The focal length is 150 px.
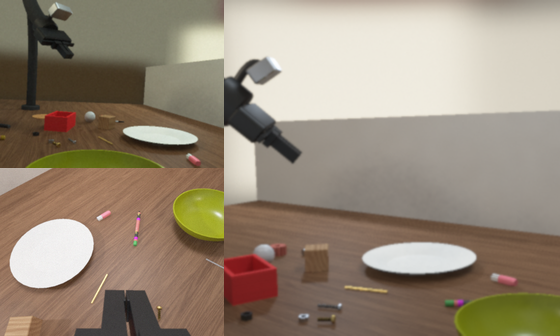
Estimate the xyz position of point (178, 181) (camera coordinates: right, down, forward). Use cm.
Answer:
(24.6, -26.0, 56.6)

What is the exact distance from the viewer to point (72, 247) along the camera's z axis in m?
0.44

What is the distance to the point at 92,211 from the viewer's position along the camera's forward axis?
0.52 metres

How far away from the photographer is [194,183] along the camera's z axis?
0.55 metres

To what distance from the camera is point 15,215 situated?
542mm

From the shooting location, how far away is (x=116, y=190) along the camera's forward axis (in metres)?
0.57

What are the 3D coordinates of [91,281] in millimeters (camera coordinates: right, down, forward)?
(-50, 73, 377)

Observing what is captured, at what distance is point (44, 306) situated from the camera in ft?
1.17

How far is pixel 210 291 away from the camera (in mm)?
334

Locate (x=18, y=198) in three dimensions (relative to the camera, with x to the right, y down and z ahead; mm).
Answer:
(-349, -199, 596)

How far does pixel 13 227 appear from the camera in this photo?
51.2cm

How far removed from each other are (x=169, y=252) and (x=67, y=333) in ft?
1.01

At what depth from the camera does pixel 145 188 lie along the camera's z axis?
562 mm

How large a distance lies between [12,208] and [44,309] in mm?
408
